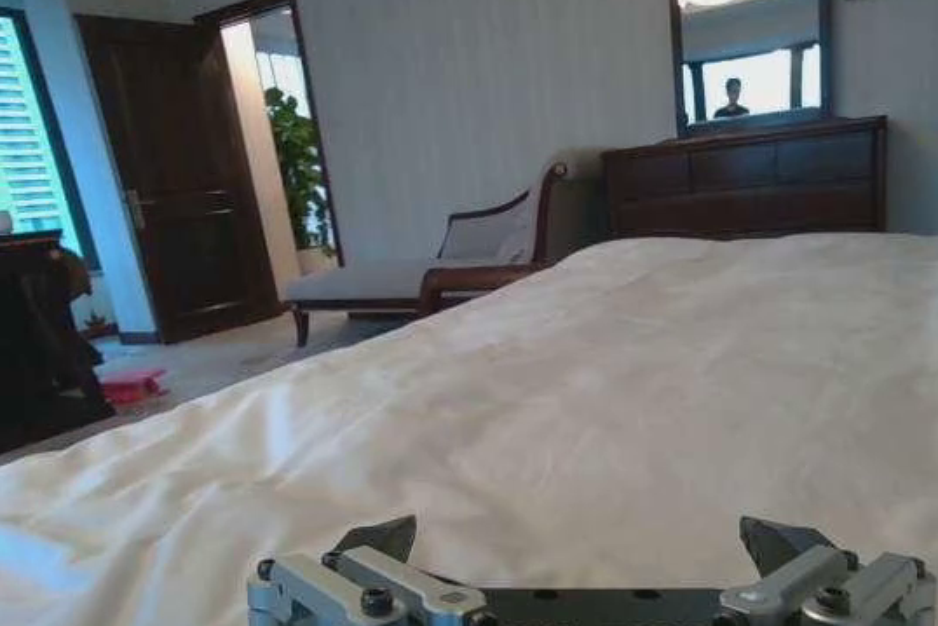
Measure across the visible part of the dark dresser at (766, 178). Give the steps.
Physical size ~ 112.7 cm
Endpoints: (606, 187), (885, 173)
Size in the image = sqrt((885 - 606)**2 + (187 - 173)**2) = 279 px
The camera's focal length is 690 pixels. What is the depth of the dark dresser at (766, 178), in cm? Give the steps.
Depth = focal length * physical size / size in the image = 690 * 112.7 / 279 = 278.7 cm
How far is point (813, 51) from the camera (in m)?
2.925
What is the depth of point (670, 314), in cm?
77.8
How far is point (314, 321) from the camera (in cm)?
441.8
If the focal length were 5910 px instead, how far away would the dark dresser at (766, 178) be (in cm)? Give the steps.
Depth = focal length * physical size / size in the image = 5910 * 112.7 / 279 = 2387.3 cm
